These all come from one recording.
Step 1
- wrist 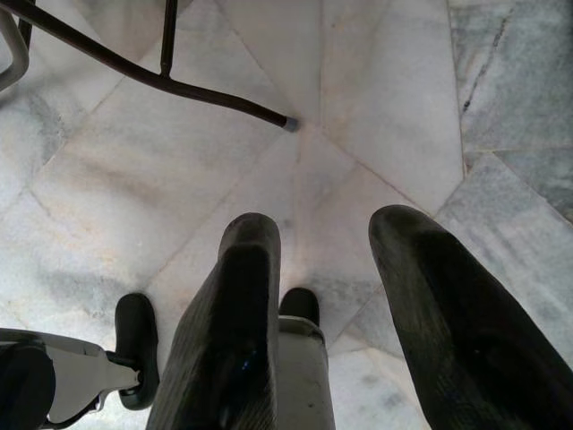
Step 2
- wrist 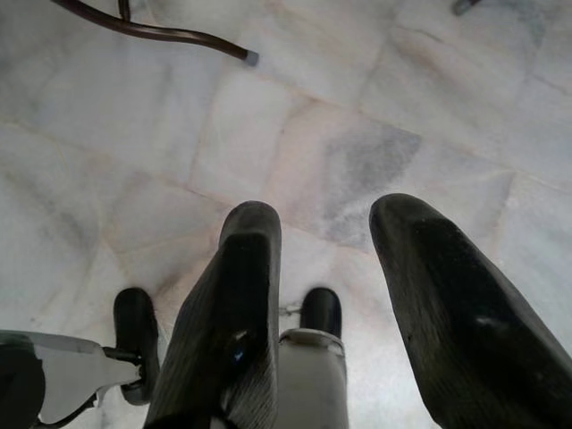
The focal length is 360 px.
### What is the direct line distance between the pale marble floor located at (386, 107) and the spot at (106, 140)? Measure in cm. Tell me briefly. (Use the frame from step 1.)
It's about 54 centimeters.

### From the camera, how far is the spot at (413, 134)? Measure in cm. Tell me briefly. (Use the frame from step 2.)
68 centimeters or so.

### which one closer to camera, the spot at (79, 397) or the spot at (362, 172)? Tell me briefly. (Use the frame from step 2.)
the spot at (79, 397)

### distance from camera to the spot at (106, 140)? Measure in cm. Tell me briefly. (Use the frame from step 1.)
The spot at (106, 140) sits about 70 centimeters away.

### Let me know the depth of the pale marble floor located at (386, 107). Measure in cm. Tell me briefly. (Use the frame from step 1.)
The pale marble floor located at (386, 107) sits about 68 centimeters away.

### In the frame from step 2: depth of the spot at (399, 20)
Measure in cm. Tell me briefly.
I'd say 72 centimeters.

